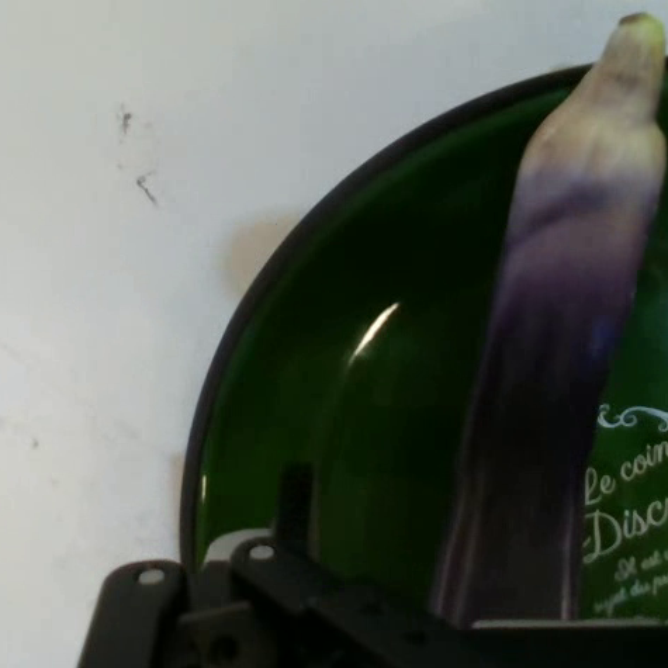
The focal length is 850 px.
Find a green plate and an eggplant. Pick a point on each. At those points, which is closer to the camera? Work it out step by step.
Green plate: pixel (317, 364), depth ≈ 22.3 cm
Eggplant: pixel (557, 339), depth ≈ 18.4 cm
Depths: 18.4 < 22.3
Answer: eggplant
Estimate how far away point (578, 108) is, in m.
0.18
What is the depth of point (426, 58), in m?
0.22
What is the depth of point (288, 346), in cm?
21.9
